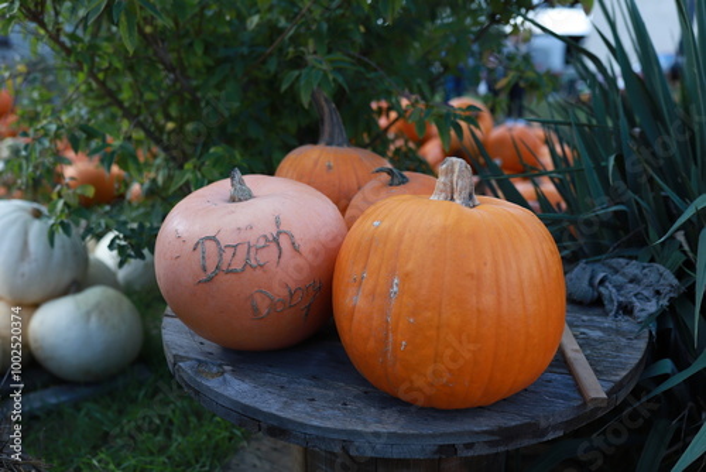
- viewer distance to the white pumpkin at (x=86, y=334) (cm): 218
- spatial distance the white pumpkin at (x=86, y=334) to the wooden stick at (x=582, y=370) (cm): 124
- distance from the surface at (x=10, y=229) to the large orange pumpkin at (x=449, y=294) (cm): 125
